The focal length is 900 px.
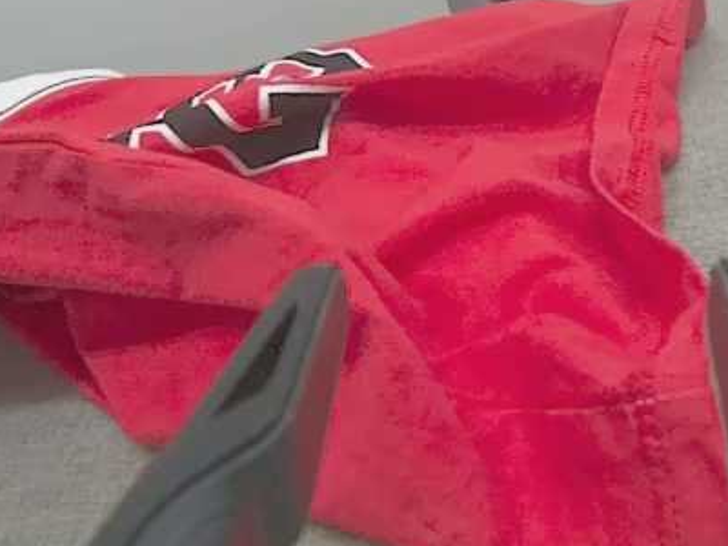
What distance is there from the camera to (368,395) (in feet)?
0.65

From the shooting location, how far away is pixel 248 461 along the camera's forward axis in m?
0.08

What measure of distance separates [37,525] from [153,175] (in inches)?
3.33

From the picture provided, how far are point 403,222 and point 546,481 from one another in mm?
81

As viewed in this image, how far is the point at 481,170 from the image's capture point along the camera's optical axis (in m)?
0.24

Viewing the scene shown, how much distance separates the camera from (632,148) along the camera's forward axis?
24.2 cm

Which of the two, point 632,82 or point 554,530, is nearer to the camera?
point 554,530

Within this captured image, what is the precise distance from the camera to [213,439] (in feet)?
0.28

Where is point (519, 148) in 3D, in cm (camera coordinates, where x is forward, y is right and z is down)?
(25.9, 4.5, -3.5)

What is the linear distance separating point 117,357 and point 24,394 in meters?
0.04

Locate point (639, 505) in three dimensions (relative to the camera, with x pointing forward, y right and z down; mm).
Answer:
(167, 50, 43)

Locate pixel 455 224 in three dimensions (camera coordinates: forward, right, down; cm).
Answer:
(23.4, 2.4, -1.2)

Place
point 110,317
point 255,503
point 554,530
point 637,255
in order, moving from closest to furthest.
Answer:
point 255,503 → point 554,530 → point 637,255 → point 110,317

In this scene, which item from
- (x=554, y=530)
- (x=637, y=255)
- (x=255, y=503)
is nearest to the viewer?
(x=255, y=503)

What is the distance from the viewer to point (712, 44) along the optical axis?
31.7 centimetres

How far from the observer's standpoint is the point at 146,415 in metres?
0.24

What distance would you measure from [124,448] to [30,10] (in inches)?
23.03

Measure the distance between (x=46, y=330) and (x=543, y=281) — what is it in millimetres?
146

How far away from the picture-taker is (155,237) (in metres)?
0.24

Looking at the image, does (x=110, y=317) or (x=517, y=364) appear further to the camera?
(x=110, y=317)

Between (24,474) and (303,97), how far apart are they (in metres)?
0.12

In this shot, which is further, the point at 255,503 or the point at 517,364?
the point at 517,364

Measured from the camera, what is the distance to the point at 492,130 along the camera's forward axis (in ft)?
0.91
